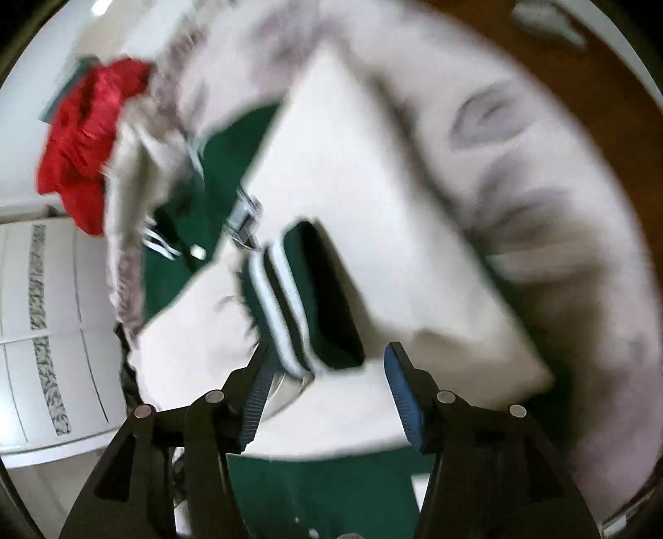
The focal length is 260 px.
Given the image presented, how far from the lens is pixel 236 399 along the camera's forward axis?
0.246ft

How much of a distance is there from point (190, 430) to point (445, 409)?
0.076 metres

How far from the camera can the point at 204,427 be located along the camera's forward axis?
59 mm

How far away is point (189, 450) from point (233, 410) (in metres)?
0.022

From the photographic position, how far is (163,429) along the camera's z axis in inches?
2.26

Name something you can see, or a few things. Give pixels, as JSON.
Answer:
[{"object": "brown floor", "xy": [580, 103]}]

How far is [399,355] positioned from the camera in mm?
102

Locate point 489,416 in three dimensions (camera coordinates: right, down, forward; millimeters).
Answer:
(51, 43, 61)

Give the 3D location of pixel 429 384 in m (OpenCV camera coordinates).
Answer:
(0.036, 0.037, 0.082)

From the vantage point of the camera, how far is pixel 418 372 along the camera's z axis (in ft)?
0.294

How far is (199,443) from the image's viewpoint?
2.06 inches

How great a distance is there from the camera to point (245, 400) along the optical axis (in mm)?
75

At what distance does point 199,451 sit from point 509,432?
0.088 metres

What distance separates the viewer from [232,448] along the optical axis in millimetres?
62
